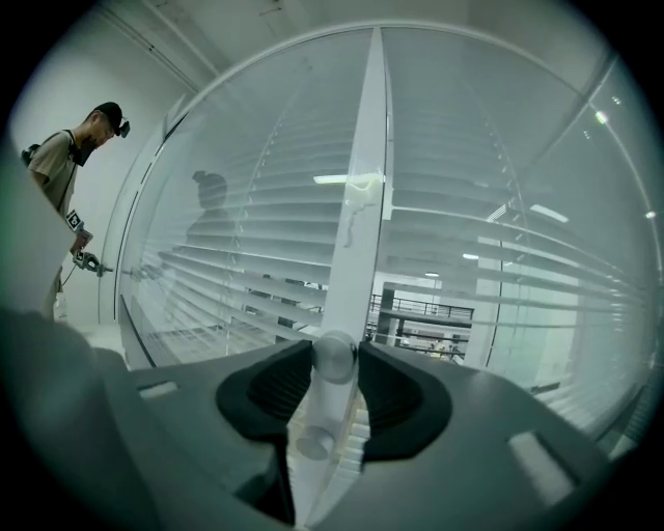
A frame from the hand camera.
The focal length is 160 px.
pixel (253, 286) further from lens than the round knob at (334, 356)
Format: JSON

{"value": true}

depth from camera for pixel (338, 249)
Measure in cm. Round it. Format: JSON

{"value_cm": 12}

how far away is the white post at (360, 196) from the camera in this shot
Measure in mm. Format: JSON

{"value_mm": 126}

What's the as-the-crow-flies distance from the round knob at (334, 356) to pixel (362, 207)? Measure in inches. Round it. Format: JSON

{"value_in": 5}

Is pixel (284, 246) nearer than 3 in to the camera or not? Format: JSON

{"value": false}

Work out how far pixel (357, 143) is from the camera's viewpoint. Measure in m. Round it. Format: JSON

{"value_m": 0.14}

